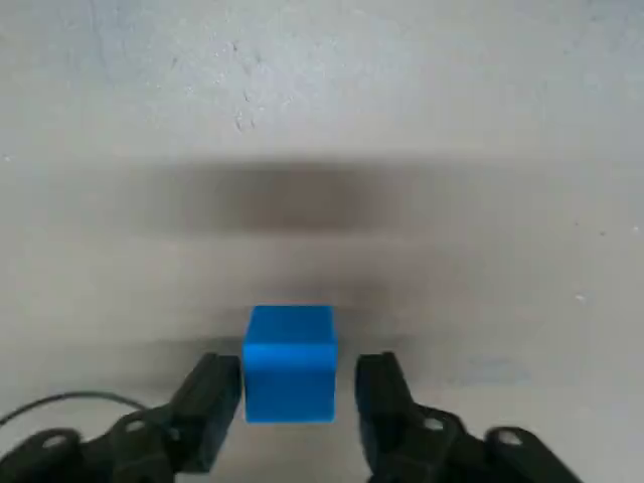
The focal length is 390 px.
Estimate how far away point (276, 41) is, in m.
0.142
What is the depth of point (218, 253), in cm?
16.4
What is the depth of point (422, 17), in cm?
14.3
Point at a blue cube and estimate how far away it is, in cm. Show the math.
Pixel: (289, 361)
Endpoints: (289, 305), (289, 423)
Span in the image = 423 - 305 = 118 px
True span ≈ 4.6 cm
Depth = focal length · true span / span in the image = 390 · 4.6 / 118 = 15.2 cm
